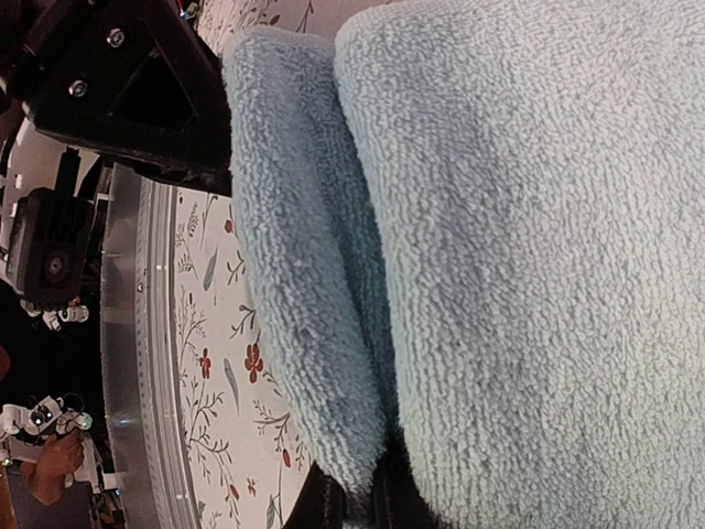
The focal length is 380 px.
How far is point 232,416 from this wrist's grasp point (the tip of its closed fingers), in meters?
0.117

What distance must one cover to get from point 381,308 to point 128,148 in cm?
8.4

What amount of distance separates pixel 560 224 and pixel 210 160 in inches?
3.54

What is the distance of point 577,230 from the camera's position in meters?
0.070

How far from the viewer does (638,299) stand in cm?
6.2

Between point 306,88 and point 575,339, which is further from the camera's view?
point 306,88

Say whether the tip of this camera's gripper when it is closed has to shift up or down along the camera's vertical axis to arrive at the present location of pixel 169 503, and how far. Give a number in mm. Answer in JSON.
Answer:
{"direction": "down", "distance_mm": 176}

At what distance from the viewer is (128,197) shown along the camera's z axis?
47.8cm

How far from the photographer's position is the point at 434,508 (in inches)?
2.68

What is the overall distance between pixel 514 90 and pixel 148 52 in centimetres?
10.4

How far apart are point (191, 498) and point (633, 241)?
0.315 m

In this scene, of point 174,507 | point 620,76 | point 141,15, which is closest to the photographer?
point 620,76

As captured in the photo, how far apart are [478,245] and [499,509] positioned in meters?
0.059

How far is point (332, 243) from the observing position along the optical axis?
8.6 centimetres

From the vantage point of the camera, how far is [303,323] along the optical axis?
0.077 metres

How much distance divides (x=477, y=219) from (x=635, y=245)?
3.5 centimetres

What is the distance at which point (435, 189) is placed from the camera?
0.079 metres

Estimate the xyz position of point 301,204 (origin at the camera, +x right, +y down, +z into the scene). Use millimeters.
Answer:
(-12, -13, 83)

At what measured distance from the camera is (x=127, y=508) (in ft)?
1.578

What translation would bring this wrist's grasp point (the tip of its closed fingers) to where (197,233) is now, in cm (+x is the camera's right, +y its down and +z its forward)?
(-10.7, -7.2, 14.5)

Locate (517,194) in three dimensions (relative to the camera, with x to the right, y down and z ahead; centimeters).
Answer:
(3.6, -1.5, 7.6)

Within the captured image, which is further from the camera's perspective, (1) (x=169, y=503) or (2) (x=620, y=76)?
(1) (x=169, y=503)

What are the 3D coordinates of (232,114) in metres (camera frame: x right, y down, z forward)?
(-0.029, -0.036, 0.083)

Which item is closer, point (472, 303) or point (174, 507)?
point (472, 303)

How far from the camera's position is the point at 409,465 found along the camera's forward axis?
75 mm

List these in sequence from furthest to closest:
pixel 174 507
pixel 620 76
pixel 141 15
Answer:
pixel 174 507, pixel 141 15, pixel 620 76

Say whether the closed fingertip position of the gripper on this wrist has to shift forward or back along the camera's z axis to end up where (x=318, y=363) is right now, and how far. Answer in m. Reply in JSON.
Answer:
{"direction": "back", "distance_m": 0.017}
